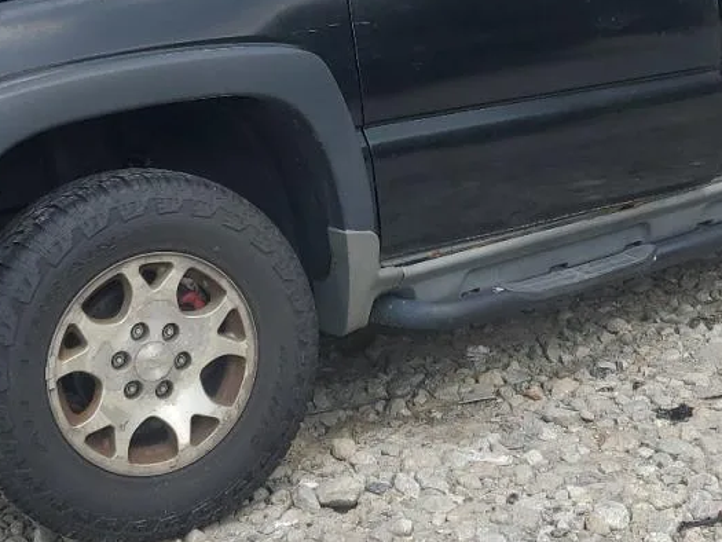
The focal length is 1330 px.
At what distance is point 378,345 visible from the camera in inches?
172

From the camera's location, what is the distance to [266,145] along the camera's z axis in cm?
331

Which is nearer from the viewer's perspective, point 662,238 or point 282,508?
point 282,508

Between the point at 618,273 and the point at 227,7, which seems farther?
the point at 618,273

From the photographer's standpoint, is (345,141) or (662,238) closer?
(345,141)

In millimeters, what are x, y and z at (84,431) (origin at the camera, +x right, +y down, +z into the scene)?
(-615, 352, 3007)

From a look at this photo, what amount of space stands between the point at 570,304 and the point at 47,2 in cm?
236

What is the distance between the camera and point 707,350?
4201 millimetres

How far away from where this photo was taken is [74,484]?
299 cm

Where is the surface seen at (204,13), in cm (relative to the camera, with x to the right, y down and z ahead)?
(-36, -59, 301)

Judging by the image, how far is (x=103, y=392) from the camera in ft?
9.90

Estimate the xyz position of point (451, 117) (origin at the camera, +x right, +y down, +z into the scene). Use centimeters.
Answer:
(23, -39, 339)

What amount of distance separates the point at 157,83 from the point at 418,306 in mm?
933

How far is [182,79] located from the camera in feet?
9.66

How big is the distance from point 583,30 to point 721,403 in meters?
1.12

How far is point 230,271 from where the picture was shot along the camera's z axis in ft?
10.1

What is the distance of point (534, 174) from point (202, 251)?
1000 mm

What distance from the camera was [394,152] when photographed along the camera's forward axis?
330 cm

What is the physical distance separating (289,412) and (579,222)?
1029 mm

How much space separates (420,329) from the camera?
11.4ft

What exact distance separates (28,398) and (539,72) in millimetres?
1570
